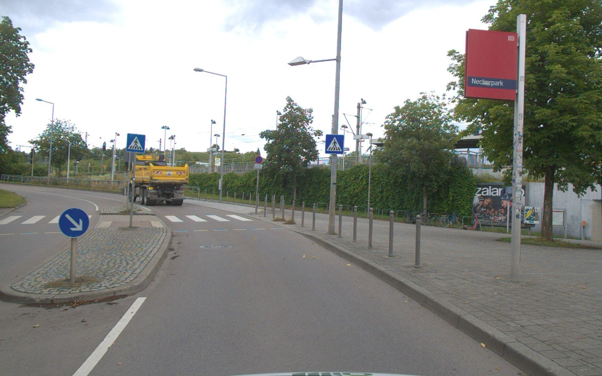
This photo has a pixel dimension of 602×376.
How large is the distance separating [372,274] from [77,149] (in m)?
72.7

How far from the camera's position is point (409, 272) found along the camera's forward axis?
28.2ft

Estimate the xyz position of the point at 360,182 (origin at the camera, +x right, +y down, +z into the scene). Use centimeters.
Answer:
(456, -19, 4230)

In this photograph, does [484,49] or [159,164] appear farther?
[159,164]

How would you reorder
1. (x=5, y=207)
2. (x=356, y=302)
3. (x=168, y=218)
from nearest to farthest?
(x=356, y=302)
(x=168, y=218)
(x=5, y=207)

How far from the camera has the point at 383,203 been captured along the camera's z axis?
1607 inches

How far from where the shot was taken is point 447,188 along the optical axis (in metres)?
37.4

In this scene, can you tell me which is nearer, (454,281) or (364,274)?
(454,281)

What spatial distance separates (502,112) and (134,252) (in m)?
12.1

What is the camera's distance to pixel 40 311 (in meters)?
6.73

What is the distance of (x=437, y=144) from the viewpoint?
1351 inches

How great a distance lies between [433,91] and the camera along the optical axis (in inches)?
1498

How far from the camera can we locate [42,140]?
233 ft

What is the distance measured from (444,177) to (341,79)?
22.3 m

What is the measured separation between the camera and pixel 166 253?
1104 cm

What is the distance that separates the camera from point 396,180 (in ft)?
132

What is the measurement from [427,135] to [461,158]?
3.76 m

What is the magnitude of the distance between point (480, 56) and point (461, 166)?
3061 cm

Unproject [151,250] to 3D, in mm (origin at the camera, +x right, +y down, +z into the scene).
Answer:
(-3363, 1355, 11053)

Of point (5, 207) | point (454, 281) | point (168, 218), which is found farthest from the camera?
point (5, 207)

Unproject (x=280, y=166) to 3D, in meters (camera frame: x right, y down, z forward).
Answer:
(-2.29, -1.52, 44.69)

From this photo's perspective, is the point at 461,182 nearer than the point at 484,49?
No

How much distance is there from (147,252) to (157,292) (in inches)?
147
